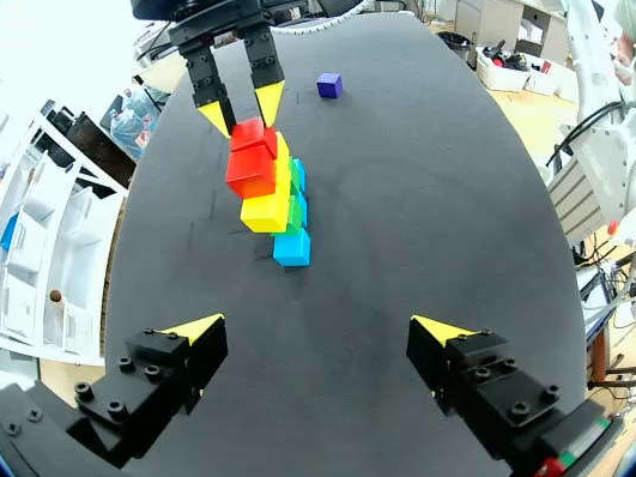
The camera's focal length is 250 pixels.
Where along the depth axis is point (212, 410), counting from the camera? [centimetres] 21.9
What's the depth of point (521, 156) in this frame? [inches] 10.2
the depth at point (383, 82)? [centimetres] 35.6
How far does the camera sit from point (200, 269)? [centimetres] 28.8
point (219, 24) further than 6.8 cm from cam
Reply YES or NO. YES
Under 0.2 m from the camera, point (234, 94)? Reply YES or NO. NO
